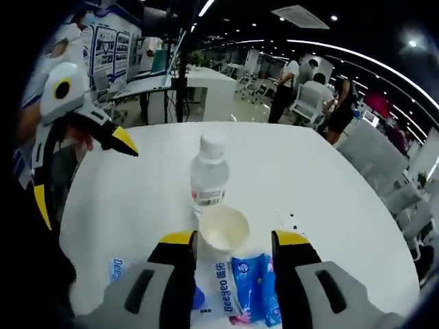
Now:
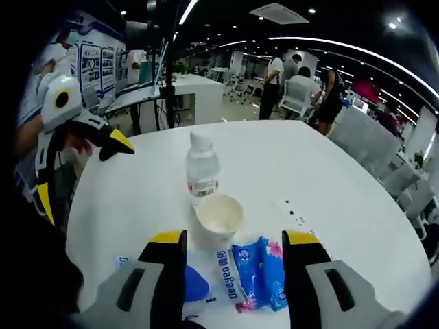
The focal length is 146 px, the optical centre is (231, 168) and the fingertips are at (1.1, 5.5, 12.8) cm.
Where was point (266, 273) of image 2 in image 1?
[264, 289]
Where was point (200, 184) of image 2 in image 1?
[205, 194]
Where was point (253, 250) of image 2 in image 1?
[253, 264]
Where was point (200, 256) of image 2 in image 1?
[198, 267]
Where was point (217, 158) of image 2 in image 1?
[226, 165]
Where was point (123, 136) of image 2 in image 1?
[126, 133]
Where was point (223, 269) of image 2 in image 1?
[221, 282]
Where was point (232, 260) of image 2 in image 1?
[230, 273]
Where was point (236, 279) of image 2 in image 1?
[233, 293]
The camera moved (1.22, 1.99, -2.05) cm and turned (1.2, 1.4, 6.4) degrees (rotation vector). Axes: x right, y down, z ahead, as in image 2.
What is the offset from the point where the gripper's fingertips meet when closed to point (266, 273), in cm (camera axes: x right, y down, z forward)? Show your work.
Match in image 1: (264, 289)
Lens distortion: too large to triangulate
Estimated depth ≈ 17.5 cm
Right of the camera ≈ 5.2 cm
Down from the camera ≈ 16.0 cm
From the fingertips = (right, down, depth) - fingertips = (5.2, 16.0, 17.5) - (1.1, 5.5, 12.8) = (4.1, 10.5, 4.7) cm
Is that point where the fingertips would close? no
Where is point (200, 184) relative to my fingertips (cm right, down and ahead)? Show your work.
Match in image 1: (205, 194)
Lens distortion: small
Without the rotation = (205, 194) rotated by (-1.2, -1.4, -6.4) degrees = (204, 200)
Disparity in y = 200 - 184 = 16 px
Pixels from centre = 200 - 168 = 32 px
Depth = (focal length * move down - pixels from centre * move ahead) / disparity = (146 * 1.99 - 32 * (-2.05)) / 16 = (290.54 - (-65.6)) / 16 = 356.14 / 16 = 22.3 cm
Right of the camera ≈ -4.9 cm
Down from the camera ≈ 2.6 cm
From the fingertips = (right, down, depth) - fingertips = (-4.9, 2.6, 22.3) - (1.1, 5.5, 12.8) = (-6.0, -2.9, 9.5) cm
Is that point where the fingertips would close? no
